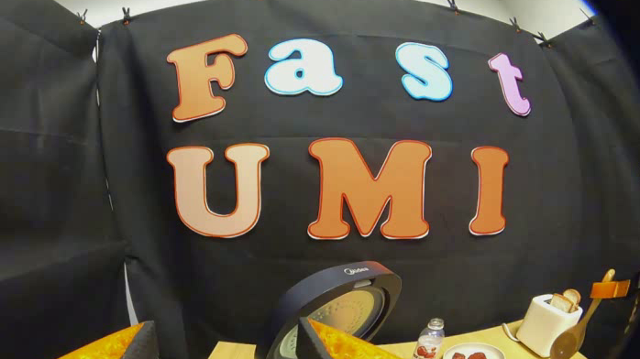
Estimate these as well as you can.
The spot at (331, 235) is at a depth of 82.0 centimeters.
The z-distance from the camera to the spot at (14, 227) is 35.8 centimeters.
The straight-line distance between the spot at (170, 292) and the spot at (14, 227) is 64.1 centimeters.
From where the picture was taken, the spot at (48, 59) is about 50.8 centimeters away.
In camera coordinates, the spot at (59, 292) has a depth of 45.4 centimeters.
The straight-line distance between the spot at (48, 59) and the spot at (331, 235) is 103.3 centimeters.
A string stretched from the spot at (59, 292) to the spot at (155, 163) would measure 55.6 centimeters.
